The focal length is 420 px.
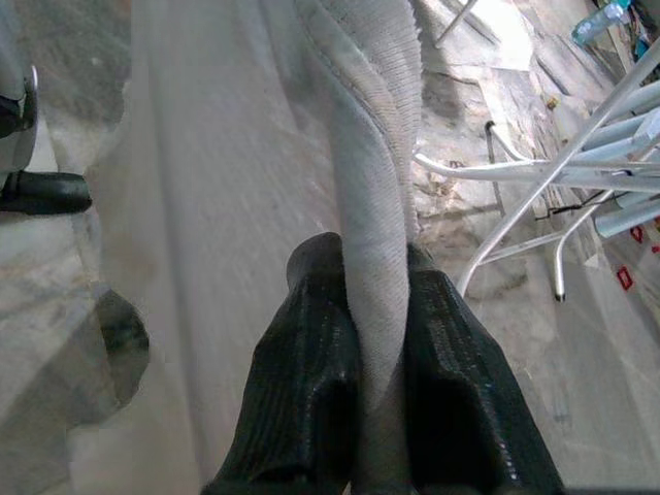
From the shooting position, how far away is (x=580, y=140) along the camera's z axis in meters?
0.718

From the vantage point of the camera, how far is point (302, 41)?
0.229ft

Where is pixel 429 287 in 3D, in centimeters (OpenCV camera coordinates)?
(1.7, 0.7, 7.0)

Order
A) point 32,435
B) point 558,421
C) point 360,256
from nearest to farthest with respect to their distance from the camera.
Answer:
point 360,256, point 32,435, point 558,421

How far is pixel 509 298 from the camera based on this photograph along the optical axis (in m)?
1.122

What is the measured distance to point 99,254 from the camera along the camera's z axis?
0.688 metres

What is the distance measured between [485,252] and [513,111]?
0.706m

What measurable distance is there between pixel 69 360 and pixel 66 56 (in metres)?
0.528

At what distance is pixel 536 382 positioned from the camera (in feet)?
3.559

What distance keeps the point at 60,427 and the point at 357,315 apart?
2.372ft

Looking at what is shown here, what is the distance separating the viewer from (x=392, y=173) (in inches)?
2.57

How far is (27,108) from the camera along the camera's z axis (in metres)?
0.410

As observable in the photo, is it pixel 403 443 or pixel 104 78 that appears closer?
pixel 403 443

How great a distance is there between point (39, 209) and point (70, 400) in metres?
0.294

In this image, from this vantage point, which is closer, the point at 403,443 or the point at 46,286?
the point at 403,443

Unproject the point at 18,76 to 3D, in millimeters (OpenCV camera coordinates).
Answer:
(-284, -153, 386)

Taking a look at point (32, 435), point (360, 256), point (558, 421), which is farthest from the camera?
point (558, 421)

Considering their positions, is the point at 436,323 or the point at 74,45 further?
the point at 74,45

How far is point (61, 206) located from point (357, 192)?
2.421 feet

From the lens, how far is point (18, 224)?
0.649 m

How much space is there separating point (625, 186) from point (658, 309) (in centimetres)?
109.6

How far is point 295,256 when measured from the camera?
0.091 metres

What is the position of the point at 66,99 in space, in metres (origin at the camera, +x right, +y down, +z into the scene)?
(-0.454, -0.250, 0.728)
